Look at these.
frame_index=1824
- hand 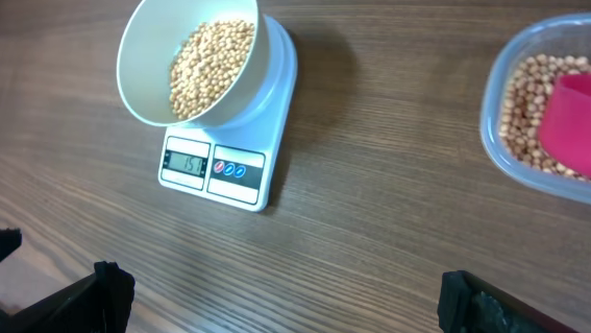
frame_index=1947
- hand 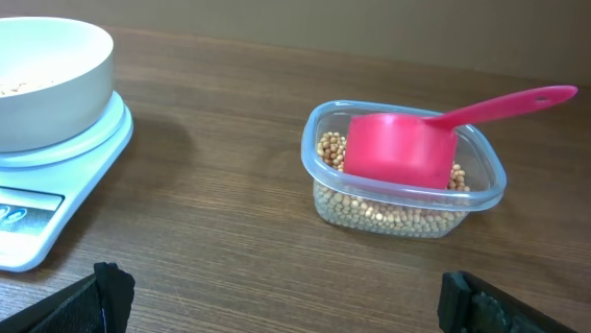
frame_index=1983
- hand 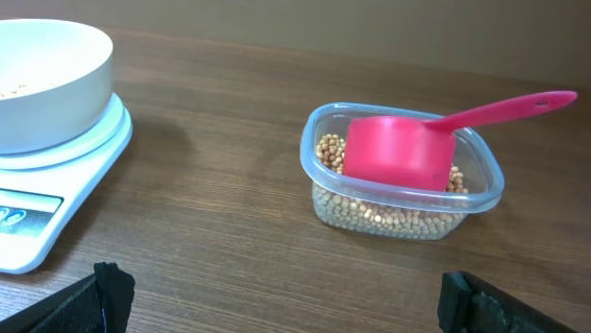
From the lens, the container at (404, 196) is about 24 centimeters away.
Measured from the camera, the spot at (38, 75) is 35 centimeters away.
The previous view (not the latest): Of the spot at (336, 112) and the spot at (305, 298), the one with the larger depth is the spot at (336, 112).
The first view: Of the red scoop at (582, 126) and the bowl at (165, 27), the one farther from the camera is the bowl.
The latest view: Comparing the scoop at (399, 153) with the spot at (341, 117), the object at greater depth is the spot at (341, 117).
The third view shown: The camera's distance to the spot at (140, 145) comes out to 36 centimeters.
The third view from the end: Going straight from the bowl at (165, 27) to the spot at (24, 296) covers 46 centimeters.
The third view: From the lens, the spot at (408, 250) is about 30 centimeters away.
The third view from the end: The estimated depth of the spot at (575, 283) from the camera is 26 centimeters.
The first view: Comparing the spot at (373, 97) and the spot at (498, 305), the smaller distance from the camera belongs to the spot at (498, 305).
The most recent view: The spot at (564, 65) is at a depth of 58 centimeters.
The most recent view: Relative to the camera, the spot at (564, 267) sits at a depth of 30 centimeters.
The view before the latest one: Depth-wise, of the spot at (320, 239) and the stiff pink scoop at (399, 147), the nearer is the stiff pink scoop at (399, 147).
